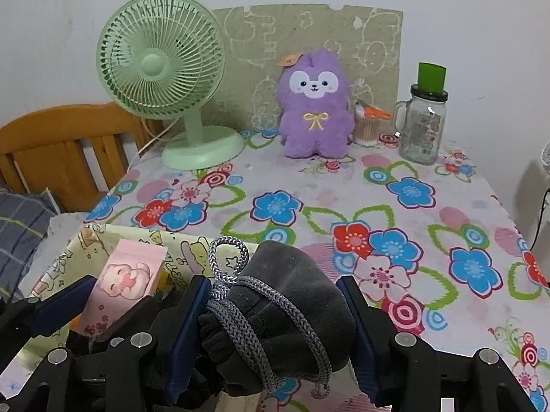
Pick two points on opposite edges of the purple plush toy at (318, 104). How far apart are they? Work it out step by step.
Real span ≈ 12.2 cm
Opposite edges: (281, 108), (347, 102)
Span in pixels = √((347 - 281)² + (108 - 102)²) = 66 px
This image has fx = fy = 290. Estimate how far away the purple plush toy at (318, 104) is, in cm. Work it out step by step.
Distance = focal length · real span / span in pixels = 290 · 12.2 / 66 = 53.6 cm
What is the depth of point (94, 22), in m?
0.513
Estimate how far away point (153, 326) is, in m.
0.083
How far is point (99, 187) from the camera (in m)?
0.821
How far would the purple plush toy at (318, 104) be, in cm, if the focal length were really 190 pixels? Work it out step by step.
Distance = focal length · real span / span in pixels = 190 · 12.2 / 66 = 35.1 cm
